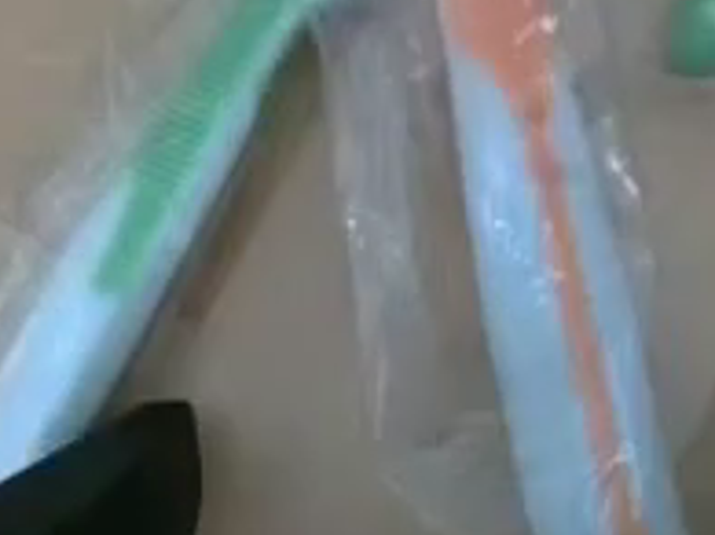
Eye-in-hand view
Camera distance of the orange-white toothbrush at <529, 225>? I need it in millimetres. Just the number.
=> 102
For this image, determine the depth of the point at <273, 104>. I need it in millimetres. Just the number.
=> 114
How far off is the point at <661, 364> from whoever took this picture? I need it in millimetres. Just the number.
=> 105
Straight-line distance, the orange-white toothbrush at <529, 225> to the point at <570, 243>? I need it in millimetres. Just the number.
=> 4
